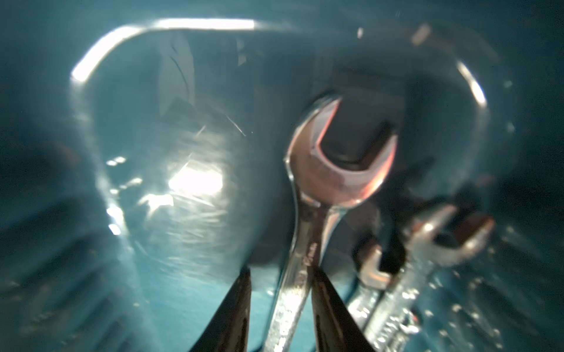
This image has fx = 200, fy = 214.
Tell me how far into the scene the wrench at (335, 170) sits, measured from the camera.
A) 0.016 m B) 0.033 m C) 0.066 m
C
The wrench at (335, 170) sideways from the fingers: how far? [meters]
0.018 m to the right
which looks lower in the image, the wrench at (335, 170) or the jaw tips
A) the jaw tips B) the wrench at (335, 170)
A
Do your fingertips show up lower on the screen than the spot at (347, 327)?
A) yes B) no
B
